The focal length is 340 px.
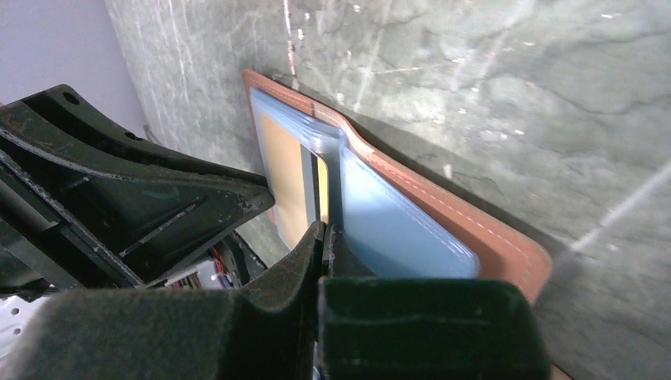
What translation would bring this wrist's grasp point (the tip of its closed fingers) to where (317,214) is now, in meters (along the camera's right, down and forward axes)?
(-0.006, -0.006, 0.015)

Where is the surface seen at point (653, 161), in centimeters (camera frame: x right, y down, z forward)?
(5.8, -0.5, 6.3)

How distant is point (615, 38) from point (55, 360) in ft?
0.30

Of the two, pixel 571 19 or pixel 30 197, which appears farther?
pixel 30 197

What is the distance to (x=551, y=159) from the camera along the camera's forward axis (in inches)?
3.05

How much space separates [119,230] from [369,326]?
6.99 inches

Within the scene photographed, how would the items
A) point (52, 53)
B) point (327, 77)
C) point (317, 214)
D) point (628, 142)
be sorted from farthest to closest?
point (52, 53) > point (317, 214) > point (327, 77) > point (628, 142)

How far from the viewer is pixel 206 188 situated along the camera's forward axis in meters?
0.17

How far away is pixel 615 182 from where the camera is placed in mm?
69

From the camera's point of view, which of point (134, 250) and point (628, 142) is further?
point (134, 250)

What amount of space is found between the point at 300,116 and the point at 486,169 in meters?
0.08

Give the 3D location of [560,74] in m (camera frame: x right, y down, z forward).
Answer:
(0.045, -0.023, 0.070)

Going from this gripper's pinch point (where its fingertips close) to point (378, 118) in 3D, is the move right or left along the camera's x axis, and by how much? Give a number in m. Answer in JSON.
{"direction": "right", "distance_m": 0.018}

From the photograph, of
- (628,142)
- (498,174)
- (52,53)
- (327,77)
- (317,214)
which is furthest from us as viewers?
(52,53)

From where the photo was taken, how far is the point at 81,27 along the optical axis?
1.582 ft

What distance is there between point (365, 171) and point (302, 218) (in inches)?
2.69

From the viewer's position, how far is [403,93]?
106 mm

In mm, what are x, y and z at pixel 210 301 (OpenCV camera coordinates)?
(-12, 11, 32)

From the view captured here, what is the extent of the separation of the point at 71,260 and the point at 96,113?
0.252 ft

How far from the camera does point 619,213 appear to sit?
0.07m

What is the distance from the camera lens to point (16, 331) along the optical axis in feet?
1.02

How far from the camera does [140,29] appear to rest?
367mm

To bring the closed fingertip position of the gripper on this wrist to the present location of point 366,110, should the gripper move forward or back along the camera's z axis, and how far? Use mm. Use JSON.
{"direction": "back", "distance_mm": 28}

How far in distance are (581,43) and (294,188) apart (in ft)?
0.44

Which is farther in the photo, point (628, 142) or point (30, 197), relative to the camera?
point (30, 197)

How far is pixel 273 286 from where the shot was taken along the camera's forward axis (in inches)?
3.06

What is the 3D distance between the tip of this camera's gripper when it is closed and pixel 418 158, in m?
0.06
